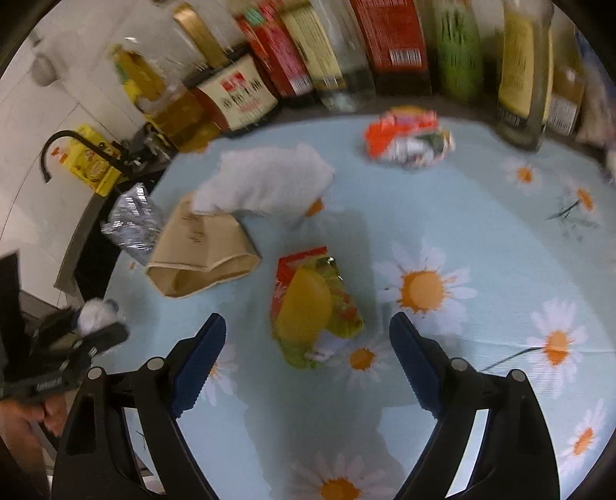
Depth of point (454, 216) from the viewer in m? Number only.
0.132

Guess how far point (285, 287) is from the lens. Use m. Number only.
0.135

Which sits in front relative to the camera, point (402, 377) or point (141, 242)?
point (402, 377)

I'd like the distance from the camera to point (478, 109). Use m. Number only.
0.158

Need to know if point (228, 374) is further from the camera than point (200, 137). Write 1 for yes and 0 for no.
0

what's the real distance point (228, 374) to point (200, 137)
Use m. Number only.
0.331

